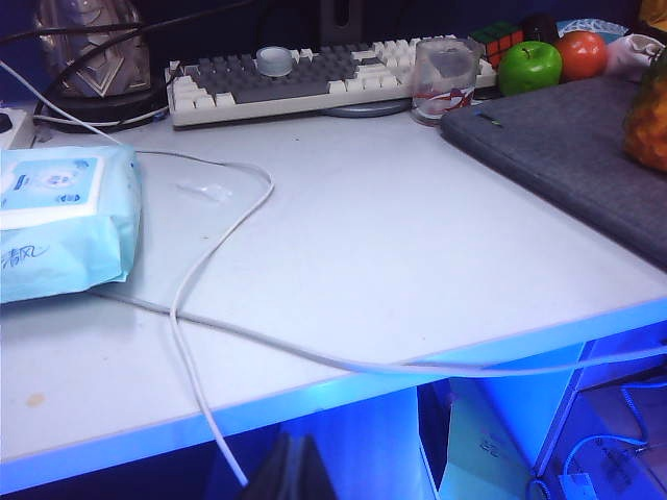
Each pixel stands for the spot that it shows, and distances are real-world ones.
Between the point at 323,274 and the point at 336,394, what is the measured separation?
101mm

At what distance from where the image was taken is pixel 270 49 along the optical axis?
0.637m

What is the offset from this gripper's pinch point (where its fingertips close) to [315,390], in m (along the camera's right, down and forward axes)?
(-0.006, 0.042, 0.178)

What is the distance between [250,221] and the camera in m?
0.415

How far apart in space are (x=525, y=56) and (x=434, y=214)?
0.340 m

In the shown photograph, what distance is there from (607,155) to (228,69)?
0.475 metres

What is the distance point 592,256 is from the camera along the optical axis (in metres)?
0.369

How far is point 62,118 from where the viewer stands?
0.582 metres

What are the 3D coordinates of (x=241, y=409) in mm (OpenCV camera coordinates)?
(-56, 88, 263)

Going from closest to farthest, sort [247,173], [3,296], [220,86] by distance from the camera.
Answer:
[3,296] < [247,173] < [220,86]

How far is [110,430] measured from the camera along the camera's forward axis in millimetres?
248

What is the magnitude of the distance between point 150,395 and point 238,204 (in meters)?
0.214

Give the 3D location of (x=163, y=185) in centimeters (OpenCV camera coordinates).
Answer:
(-17.8, -6.5, 47.1)

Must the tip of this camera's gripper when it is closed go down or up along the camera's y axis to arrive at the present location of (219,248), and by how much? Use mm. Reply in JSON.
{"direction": "up", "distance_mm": 40}

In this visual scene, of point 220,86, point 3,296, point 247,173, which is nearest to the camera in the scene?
point 3,296

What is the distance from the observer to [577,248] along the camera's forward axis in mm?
378

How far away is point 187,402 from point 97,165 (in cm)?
23.9

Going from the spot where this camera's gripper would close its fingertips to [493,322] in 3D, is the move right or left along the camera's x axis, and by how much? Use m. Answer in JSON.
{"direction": "right", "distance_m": 0.109}

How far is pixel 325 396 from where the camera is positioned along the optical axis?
27.7 cm

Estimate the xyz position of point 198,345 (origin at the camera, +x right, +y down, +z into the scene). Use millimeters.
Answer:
(-90, 59, 296)

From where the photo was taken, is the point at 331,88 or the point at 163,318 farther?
the point at 331,88

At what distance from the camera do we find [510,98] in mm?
591

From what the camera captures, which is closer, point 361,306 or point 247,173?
point 361,306

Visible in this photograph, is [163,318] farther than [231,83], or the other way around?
[231,83]

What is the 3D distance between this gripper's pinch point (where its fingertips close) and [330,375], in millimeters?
184

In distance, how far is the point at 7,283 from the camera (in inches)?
11.55

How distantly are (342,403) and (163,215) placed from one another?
0.247 metres
